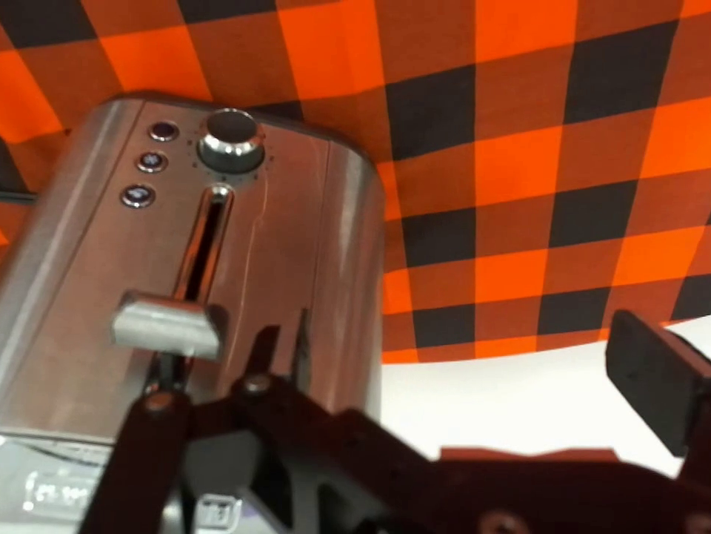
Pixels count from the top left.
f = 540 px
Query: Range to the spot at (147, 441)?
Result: About 9.7cm
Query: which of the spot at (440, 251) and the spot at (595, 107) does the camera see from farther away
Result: The spot at (440, 251)
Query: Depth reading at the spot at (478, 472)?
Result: About 8.9cm
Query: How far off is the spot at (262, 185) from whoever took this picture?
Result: About 22.3cm
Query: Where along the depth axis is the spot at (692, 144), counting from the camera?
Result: About 25.7cm
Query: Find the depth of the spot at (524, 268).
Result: About 32.0cm
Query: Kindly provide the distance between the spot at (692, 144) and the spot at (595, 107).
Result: About 5.4cm
